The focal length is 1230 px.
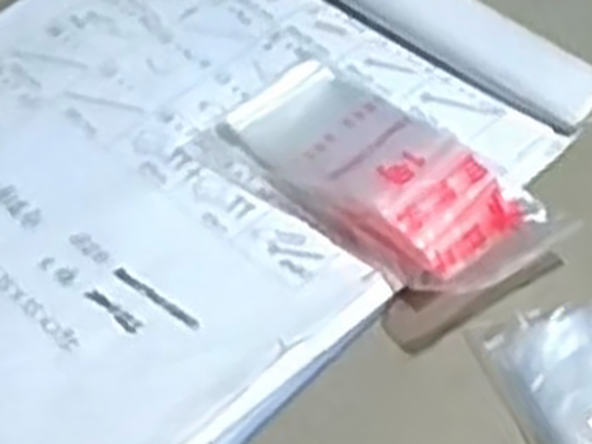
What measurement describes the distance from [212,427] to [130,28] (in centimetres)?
20.0

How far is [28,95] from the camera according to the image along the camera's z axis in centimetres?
50.6

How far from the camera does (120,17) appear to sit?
21.13 inches

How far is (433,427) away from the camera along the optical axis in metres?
0.434

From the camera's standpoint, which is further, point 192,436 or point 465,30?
point 465,30

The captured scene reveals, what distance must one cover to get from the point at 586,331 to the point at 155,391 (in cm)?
15.8

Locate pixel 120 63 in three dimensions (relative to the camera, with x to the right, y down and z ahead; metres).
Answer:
(-0.074, -0.067, 0.520)

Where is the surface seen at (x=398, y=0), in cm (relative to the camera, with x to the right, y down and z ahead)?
(4.4, -9.7, 55.8)

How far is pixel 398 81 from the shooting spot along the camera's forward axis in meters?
0.528

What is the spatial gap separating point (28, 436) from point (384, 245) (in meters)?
0.149

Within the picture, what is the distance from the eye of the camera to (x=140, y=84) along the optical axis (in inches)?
20.24

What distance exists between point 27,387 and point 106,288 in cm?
5.2

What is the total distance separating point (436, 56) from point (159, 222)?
150 mm

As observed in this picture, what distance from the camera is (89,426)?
403mm

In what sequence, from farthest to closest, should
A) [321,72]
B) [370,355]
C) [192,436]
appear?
[321,72] > [370,355] > [192,436]

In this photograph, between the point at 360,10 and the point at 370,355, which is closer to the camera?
the point at 370,355

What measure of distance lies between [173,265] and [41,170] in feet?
0.229

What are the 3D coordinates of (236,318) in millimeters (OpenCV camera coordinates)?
(-22, 35, 442)

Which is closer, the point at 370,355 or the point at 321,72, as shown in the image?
the point at 370,355

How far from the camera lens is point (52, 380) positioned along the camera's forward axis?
417mm

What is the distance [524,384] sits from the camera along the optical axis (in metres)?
0.451

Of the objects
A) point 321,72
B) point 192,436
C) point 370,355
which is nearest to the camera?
point 192,436

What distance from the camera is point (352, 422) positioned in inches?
16.89
